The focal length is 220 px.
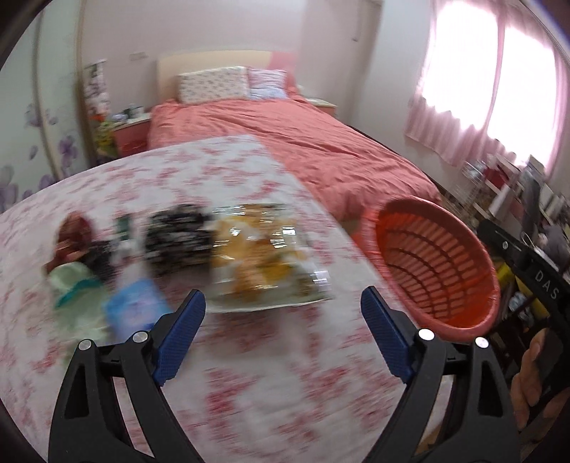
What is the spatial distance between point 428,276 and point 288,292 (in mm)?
406

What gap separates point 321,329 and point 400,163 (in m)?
1.196

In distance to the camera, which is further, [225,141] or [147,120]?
[147,120]

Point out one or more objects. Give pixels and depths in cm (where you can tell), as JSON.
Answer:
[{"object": "blue packet", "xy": [135, 306], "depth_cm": 14.0}, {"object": "green packet", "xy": [71, 289]}, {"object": "black patterned wrapper", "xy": [178, 238], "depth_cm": 16.6}, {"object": "red slatted basket", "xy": [427, 256], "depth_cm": 40.0}, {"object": "red wrapper", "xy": [71, 232]}, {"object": "floral tablecloth", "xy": [249, 391], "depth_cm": 12.7}]

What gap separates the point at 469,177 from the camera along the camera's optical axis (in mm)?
1364

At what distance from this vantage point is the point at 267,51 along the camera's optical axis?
1755mm

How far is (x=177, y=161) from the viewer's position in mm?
348

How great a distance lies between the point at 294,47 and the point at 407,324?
280.9cm

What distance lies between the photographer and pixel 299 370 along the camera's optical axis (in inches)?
5.64

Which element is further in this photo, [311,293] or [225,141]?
[225,141]

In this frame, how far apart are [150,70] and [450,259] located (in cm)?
254.7

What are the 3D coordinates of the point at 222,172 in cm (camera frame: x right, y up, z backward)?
(-9.8, 9.6, -33.0)

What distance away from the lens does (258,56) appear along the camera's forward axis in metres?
1.748

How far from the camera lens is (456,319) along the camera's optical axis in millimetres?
286

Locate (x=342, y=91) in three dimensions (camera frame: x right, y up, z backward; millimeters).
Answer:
(812, 1960, -2528)

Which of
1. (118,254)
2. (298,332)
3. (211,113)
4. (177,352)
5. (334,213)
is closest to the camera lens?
(177,352)

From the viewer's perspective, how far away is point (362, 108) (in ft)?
8.630

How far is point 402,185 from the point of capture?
0.915 meters
